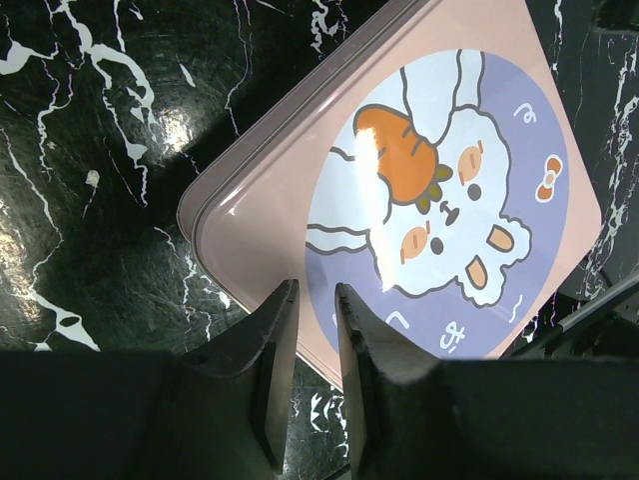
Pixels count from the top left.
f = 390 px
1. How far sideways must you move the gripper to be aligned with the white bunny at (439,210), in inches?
2.2in to the right.
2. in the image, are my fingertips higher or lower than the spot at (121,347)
Higher.
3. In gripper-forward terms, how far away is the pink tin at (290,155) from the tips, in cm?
About 3.2cm.
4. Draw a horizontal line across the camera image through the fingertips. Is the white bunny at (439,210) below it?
No.
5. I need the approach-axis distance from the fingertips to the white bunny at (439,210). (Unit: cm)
About 4.6cm.
